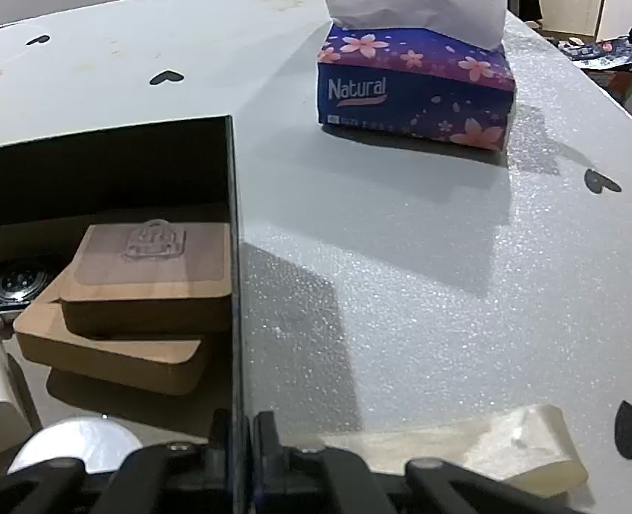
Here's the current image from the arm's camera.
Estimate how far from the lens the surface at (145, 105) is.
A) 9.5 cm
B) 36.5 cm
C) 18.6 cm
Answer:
B
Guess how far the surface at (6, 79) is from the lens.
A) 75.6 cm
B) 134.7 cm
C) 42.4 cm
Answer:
C
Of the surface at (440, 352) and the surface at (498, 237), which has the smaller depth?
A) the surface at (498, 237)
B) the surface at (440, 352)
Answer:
B
